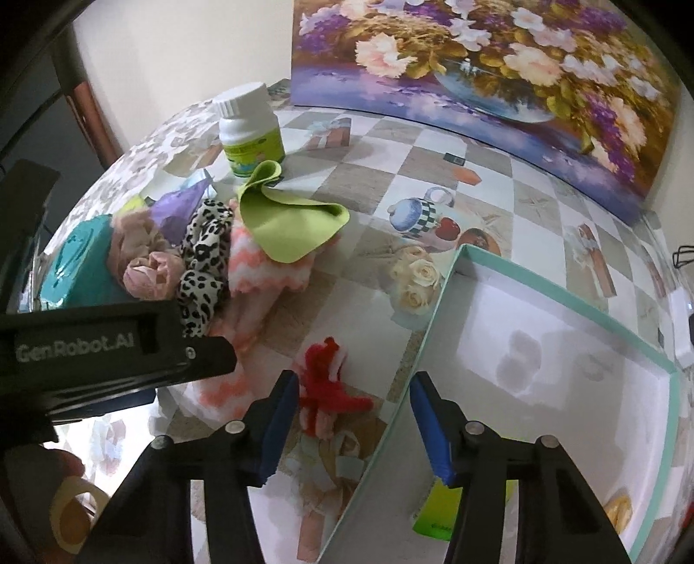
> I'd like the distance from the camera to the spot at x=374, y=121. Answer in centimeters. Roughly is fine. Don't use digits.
Thirty centimetres.
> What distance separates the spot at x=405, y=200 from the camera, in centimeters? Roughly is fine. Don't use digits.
Twenty-two centimetres.
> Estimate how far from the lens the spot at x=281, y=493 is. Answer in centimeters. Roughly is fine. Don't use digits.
Twelve centimetres.
